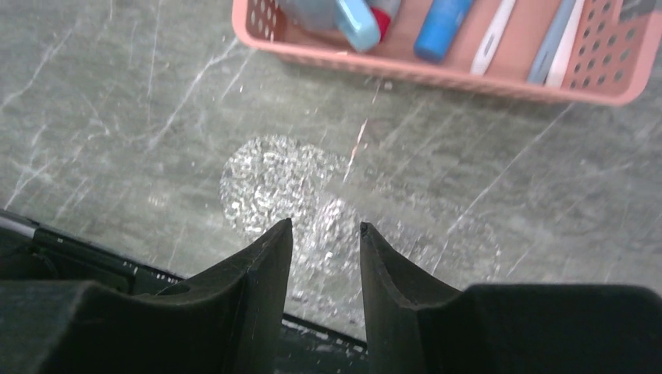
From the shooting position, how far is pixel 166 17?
32.4 cm

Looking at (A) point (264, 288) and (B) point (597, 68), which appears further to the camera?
(B) point (597, 68)

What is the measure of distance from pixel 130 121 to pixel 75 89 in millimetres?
64

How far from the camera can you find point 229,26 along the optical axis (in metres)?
0.323

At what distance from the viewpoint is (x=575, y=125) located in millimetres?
321

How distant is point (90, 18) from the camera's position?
32.7 cm

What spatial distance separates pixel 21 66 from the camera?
337 millimetres

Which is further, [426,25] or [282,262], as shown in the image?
[426,25]

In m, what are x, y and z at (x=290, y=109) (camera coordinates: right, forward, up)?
(-0.045, 0.331, 0.074)

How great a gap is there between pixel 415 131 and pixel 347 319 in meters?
0.208

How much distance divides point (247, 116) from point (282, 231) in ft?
0.764

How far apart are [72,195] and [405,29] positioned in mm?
378

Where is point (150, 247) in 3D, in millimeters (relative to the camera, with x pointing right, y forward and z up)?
(-199, 358, -66)

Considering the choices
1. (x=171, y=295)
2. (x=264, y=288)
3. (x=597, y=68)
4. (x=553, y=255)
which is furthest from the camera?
(x=553, y=255)

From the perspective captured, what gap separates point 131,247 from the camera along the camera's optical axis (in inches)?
14.12

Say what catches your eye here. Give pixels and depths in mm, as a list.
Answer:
- blue toothpaste tube [440, 23]: 287 mm
- tray [461, 53]: 311 mm

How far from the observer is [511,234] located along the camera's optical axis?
13.30 inches

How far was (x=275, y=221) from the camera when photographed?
0.347 m
